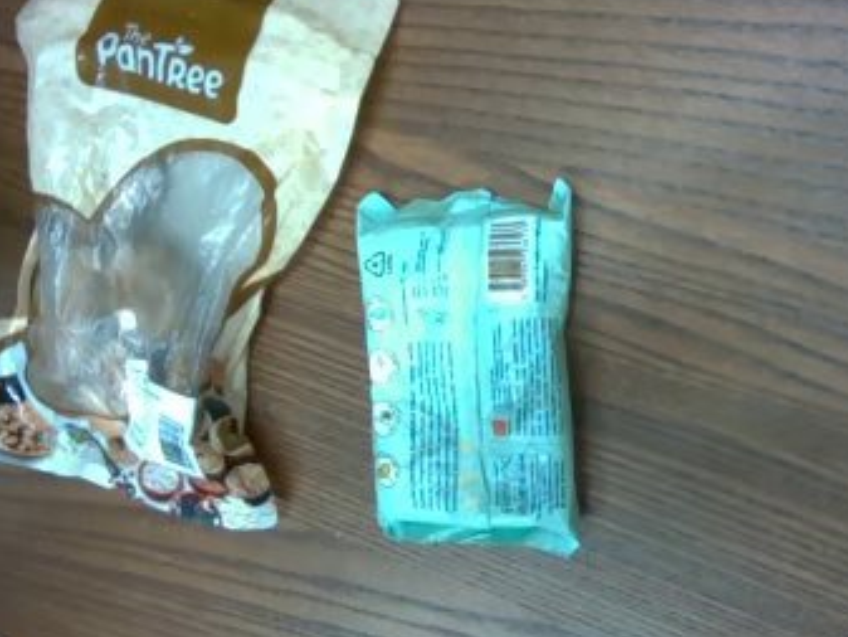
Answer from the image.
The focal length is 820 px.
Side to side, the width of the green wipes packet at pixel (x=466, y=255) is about 70 mm.
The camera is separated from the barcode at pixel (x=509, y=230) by 273 mm.
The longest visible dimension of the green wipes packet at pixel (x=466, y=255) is 125 mm.
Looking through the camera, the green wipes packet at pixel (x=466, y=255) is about 277 mm away.
